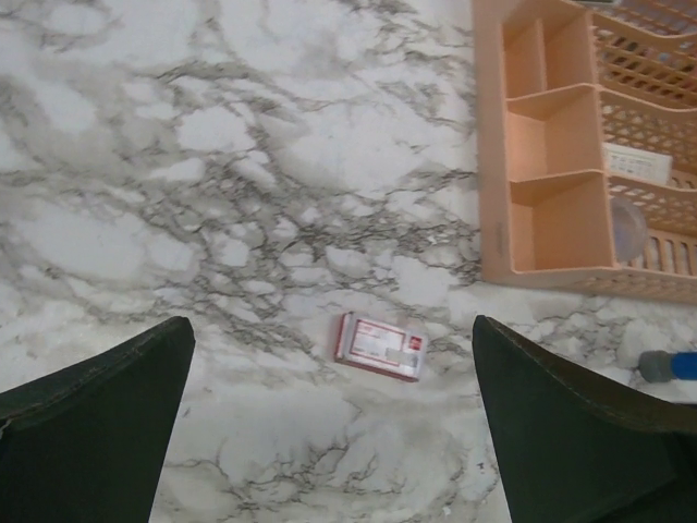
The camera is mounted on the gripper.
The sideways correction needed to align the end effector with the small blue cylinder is 0.32 meters right.
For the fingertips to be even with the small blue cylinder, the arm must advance 0.12 meters.
